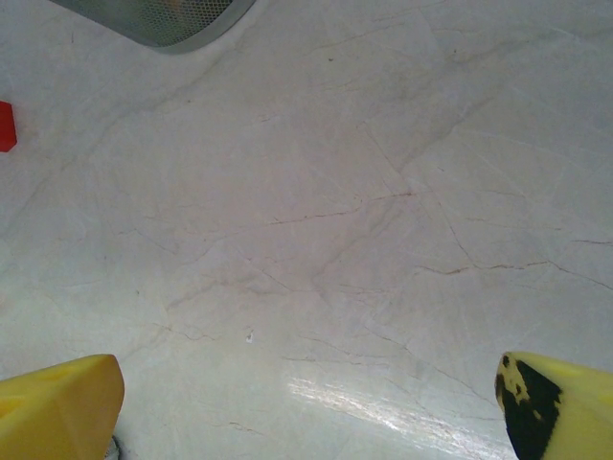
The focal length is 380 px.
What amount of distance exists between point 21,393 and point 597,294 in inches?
9.04

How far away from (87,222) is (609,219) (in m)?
0.438

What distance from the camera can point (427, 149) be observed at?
22.8 cm

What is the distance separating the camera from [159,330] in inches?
13.33

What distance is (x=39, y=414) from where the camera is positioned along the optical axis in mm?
66

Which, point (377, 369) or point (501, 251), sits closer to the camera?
point (501, 251)

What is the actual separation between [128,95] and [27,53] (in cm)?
23.1

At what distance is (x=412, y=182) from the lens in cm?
23.2

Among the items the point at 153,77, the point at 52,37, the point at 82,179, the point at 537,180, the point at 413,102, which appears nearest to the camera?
the point at 537,180

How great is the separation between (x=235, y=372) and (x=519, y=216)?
22.7 centimetres

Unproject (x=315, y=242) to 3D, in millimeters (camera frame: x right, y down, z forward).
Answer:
(10, 8, 263)

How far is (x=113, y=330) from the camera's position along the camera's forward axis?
1.220 feet

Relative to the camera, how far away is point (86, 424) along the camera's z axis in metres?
0.080

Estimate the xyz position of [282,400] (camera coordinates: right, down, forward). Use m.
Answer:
(-0.014, 0.122, 0.272)

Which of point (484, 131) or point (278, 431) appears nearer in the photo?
point (484, 131)

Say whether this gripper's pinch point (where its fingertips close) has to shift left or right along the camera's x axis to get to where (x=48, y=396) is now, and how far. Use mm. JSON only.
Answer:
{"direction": "left", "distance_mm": 49}

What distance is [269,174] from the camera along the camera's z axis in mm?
285

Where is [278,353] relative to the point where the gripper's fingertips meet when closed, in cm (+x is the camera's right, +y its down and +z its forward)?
(-1.9, 5.4, 18.3)

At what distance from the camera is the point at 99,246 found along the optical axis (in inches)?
15.31

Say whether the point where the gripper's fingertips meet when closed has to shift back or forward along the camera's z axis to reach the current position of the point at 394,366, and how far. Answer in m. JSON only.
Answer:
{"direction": "forward", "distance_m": 0.140}

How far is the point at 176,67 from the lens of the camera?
1.118 ft

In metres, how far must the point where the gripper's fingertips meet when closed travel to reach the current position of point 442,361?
0.156

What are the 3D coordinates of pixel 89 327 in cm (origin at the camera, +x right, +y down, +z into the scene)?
(-22.3, 10.1, 39.2)

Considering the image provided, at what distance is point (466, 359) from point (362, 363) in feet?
0.209

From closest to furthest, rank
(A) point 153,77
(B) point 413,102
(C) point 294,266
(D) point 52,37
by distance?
(B) point 413,102 < (C) point 294,266 < (A) point 153,77 < (D) point 52,37

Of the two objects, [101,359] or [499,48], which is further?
[499,48]

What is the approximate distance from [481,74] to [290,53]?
0.136 m
